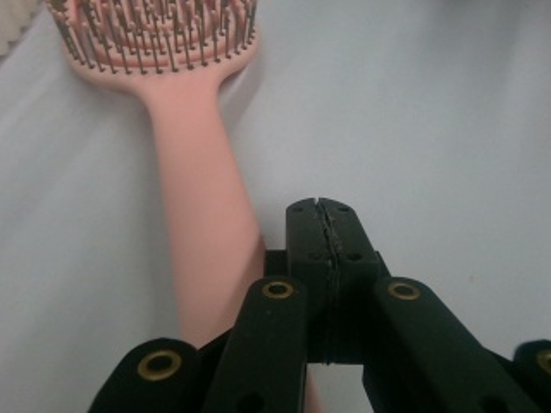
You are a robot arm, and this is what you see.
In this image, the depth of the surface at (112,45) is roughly 13 cm.
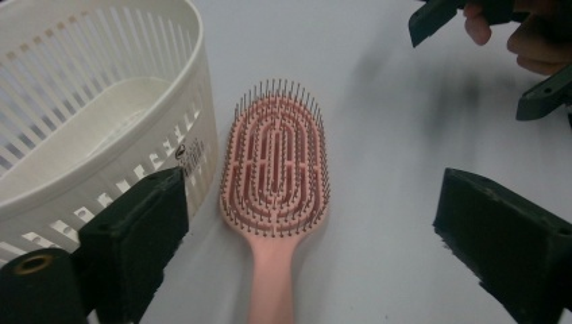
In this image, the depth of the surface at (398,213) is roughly 21 cm.
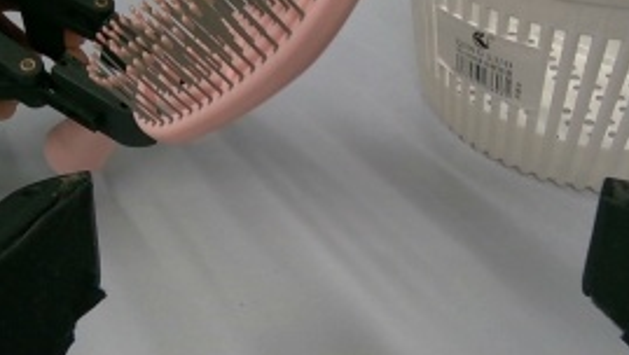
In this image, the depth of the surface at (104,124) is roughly 18 cm.
